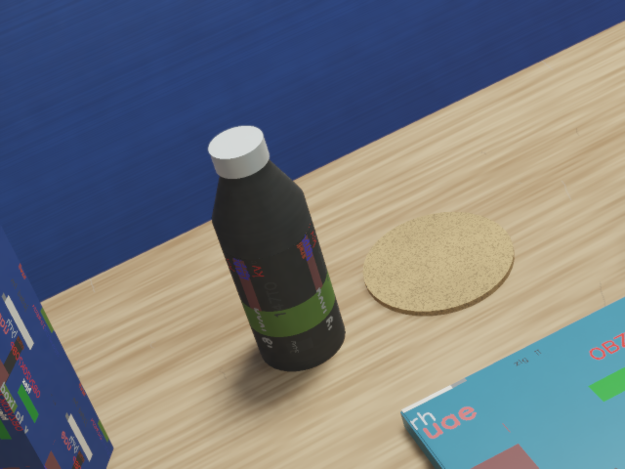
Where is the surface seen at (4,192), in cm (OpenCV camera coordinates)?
(-25.5, -3.4, 97.7)

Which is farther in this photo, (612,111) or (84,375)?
(612,111)

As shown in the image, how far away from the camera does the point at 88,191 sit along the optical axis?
1010mm

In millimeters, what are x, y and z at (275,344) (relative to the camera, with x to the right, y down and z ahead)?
(-21, 63, 681)

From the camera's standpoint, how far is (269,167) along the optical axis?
631 mm

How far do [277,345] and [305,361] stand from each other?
0.02m

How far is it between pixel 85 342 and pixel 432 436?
25.9cm

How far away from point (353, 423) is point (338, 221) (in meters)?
0.19

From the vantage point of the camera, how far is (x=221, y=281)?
776mm

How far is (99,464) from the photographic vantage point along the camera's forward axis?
2.158 ft

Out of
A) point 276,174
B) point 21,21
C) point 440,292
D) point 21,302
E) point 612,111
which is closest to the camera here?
point 21,302

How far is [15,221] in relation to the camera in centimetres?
99.4

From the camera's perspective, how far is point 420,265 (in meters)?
0.73

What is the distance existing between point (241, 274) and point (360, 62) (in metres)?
0.46

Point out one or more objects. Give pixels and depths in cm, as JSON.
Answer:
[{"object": "bottle", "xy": [273, 254], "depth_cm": 63.9}]

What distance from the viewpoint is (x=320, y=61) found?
1.05 meters

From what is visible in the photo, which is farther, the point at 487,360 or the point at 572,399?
the point at 487,360

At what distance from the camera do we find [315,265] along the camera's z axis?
0.66 m
